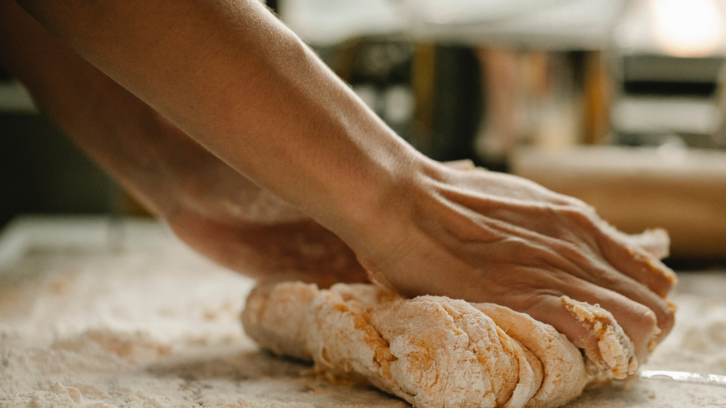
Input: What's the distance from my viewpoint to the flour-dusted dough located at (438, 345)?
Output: About 549 millimeters from the camera.
